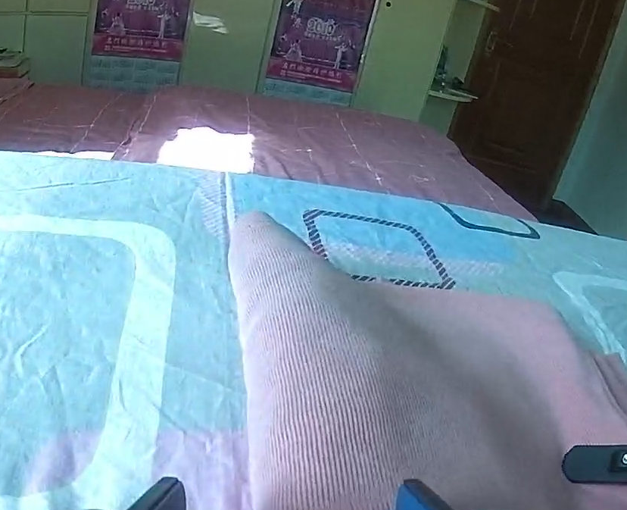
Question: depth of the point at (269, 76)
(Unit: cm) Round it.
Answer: 238cm

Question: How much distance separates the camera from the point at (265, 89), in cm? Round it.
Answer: 240cm

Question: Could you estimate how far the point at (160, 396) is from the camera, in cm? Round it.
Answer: 25cm

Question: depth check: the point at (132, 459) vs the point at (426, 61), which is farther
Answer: the point at (426, 61)

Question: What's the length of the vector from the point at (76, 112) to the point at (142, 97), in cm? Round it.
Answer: 24cm

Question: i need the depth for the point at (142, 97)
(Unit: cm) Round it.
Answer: 169cm

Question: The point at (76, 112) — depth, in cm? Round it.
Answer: 153cm

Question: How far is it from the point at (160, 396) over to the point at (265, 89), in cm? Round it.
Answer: 230cm

